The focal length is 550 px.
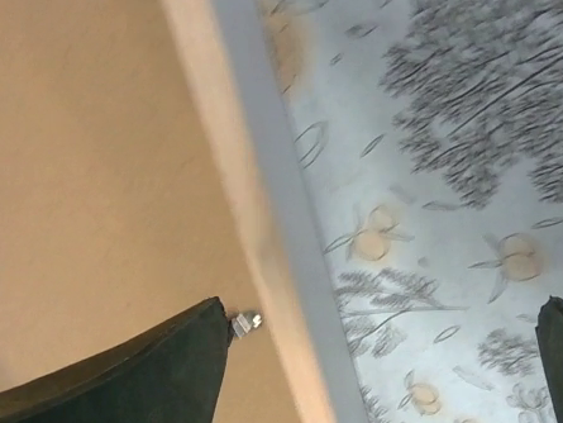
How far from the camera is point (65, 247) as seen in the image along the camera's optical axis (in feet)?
0.81

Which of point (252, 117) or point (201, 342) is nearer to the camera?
point (201, 342)

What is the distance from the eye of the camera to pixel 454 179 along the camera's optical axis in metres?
0.15

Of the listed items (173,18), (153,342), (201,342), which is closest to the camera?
(153,342)

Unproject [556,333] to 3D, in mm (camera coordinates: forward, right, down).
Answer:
(122, 66, 30)

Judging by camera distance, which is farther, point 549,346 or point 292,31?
point 292,31

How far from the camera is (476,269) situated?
15.6cm

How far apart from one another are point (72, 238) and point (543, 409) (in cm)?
19.2

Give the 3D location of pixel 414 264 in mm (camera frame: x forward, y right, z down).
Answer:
(167, 42, 16)

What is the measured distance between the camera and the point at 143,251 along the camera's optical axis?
0.716ft

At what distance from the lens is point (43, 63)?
21.0cm

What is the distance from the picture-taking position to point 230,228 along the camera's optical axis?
7.44 inches

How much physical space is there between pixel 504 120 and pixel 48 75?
15.8 cm

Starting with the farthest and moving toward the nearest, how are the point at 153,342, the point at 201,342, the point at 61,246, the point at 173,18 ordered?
the point at 61,246 → the point at 173,18 → the point at 201,342 → the point at 153,342

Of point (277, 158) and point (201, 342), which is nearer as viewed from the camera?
point (201, 342)

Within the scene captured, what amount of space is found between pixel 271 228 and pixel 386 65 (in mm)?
58

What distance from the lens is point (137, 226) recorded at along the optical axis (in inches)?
8.44

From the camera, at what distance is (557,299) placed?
0.13 meters

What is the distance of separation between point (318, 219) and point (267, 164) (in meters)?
0.03

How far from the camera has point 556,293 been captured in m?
0.14

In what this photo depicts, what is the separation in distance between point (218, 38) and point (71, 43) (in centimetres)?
7.1

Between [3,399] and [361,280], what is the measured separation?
0.11 metres

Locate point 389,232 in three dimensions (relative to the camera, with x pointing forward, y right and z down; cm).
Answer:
(16.8, 3.4, 0.6)
